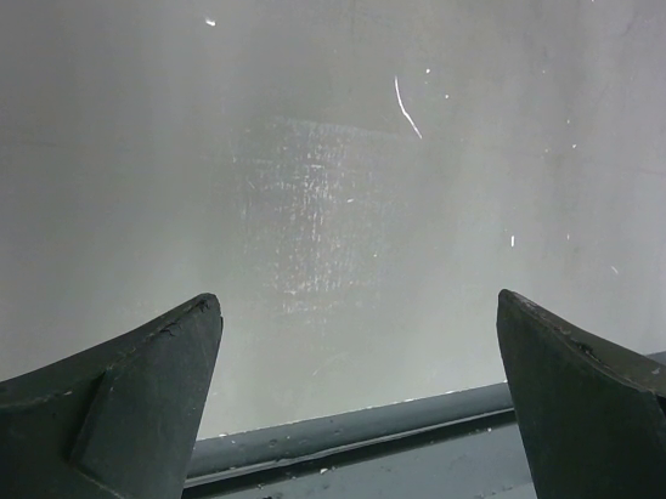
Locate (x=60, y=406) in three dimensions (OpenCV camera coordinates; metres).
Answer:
(-0.041, 0.023, 0.072)

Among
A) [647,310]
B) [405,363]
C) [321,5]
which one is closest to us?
[321,5]

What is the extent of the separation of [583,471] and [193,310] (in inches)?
3.84

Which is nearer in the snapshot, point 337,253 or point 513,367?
point 513,367

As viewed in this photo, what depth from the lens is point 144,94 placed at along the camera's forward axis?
224 mm

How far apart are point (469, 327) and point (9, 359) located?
281 mm

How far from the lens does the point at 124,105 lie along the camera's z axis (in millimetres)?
221

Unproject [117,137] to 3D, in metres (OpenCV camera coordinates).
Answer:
(-0.100, -0.052, 0.223)

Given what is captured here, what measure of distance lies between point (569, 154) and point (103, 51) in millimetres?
317

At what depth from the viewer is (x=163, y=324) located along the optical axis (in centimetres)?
11.4

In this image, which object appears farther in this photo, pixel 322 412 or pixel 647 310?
pixel 647 310

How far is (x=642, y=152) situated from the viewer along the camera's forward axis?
39.3 cm

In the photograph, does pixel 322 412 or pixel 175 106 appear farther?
pixel 322 412

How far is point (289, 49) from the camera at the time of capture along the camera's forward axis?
9.72 inches

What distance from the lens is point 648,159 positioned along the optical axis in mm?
398

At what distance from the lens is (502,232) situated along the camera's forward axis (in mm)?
342

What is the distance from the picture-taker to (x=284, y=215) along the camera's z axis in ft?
0.878

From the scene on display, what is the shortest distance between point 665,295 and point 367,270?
1.154 ft

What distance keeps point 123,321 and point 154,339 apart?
0.155 m

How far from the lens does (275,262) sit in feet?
0.891

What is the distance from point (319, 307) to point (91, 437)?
0.212m

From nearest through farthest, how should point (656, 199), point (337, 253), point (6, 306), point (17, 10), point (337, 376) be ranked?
point (17, 10) → point (6, 306) → point (337, 253) → point (337, 376) → point (656, 199)

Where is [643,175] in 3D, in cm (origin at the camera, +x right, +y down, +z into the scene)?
(27.2, -6.5, 40.0)
